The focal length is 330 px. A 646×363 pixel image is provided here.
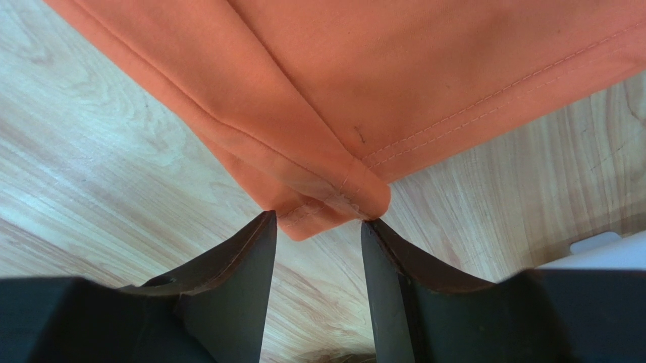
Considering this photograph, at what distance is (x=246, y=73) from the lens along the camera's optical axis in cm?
12.3

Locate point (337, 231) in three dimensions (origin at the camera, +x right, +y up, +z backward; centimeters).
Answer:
(1.1, -2.9, -18.7)

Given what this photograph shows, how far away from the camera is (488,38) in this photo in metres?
0.119

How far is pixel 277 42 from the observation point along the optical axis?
119mm

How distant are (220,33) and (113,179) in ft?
0.305

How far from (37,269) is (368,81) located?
0.225 metres

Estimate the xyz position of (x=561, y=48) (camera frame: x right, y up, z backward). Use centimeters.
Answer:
(9.3, 5.1, -12.3)

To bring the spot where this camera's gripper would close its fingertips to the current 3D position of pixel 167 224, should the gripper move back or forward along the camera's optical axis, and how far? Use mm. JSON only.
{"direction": "forward", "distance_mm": 27}

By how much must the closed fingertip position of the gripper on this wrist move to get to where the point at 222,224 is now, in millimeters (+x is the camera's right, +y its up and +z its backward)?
(-52, -7, -29)

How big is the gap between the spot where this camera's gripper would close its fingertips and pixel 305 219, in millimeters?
18

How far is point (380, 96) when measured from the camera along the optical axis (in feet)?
0.435

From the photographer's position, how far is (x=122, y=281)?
209mm

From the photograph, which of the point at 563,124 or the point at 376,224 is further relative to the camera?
the point at 563,124

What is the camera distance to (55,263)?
19.4 cm

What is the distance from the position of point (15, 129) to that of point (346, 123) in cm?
14.1

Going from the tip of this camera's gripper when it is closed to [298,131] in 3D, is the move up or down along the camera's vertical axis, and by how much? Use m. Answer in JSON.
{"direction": "up", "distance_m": 0.038}

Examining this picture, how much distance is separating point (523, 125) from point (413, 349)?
123 mm

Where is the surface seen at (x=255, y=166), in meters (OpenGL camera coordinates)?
(-0.027, 0.006, -0.141)

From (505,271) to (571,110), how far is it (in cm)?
12.3

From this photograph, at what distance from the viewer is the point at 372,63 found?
123 mm

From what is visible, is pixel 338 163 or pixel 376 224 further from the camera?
pixel 338 163

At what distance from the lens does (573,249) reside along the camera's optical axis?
0.660ft

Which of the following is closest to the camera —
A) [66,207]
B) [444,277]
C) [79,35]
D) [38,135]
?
[444,277]

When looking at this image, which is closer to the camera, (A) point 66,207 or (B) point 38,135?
(B) point 38,135

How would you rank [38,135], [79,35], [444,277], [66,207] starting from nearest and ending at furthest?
[444,277] < [79,35] < [38,135] < [66,207]

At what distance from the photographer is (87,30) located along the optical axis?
4.36 inches

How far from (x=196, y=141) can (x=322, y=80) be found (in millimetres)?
62
